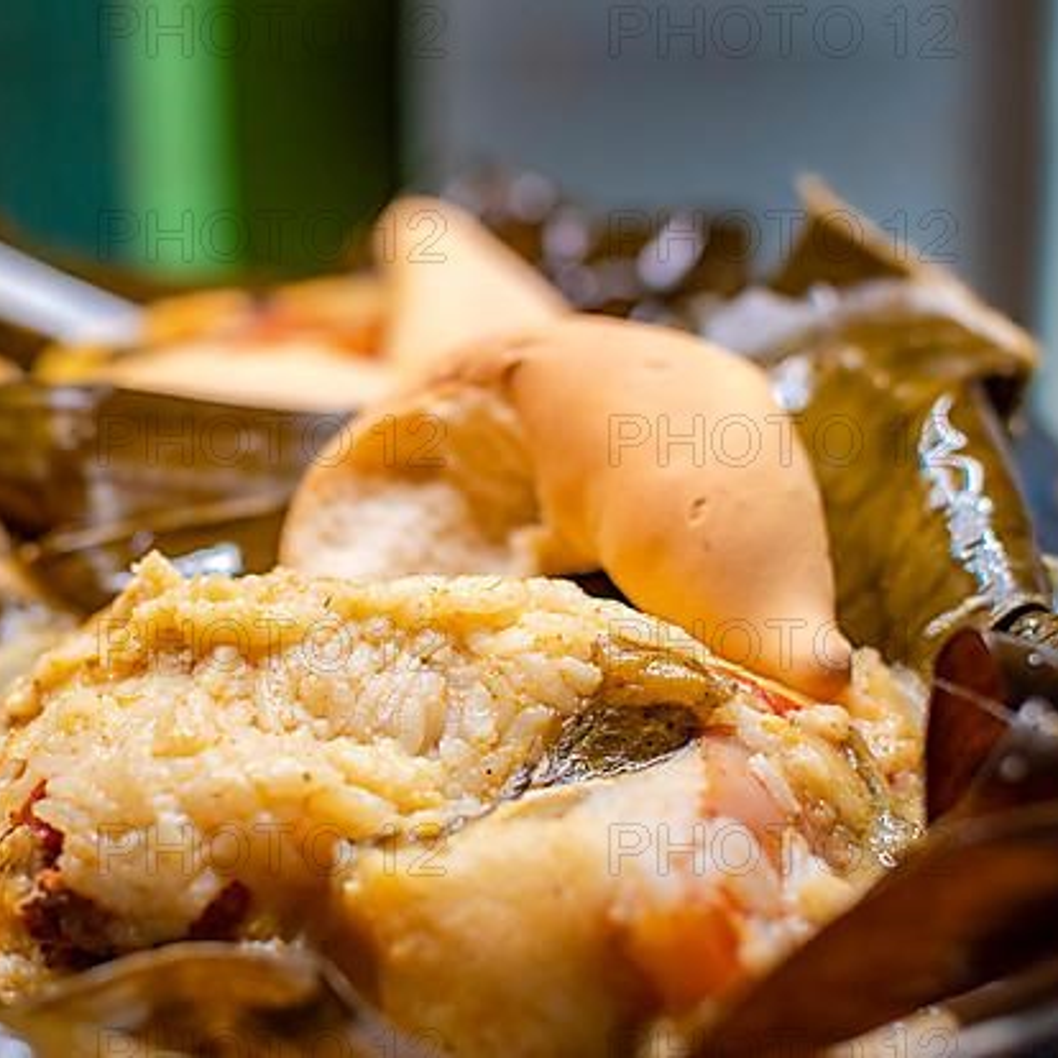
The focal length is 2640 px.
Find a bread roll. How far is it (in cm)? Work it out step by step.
Pixel: (599, 486)
Endpoints: (328, 451), (824, 532)
Size in pixels = sqrt((824 - 328)^2 + (532 - 451)^2) = 503 px
Physical size: about 7.9 cm
Distance = focal length * physical size / size in pixels = 2640 * 7.9 / 503 = 41.5 cm
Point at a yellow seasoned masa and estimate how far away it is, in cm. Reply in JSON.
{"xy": [269, 765], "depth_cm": 33.8}
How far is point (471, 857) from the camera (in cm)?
32.8
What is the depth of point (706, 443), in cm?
40.9
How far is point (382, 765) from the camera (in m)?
0.341
